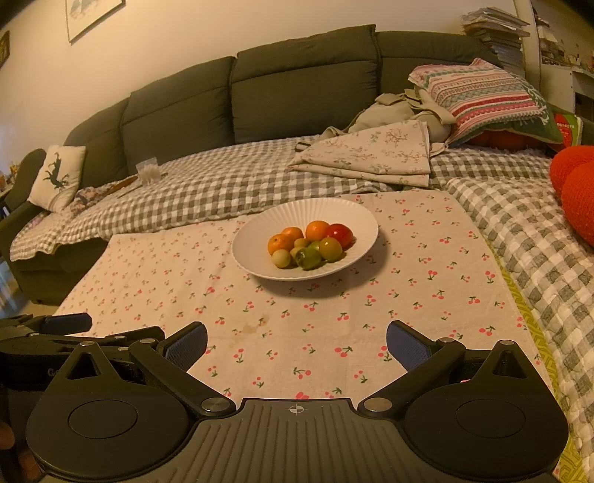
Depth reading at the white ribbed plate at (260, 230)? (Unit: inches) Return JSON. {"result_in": 17.8}
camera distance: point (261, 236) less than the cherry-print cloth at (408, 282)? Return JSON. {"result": false}
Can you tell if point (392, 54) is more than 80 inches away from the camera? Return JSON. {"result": false}
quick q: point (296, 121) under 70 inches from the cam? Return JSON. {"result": true}
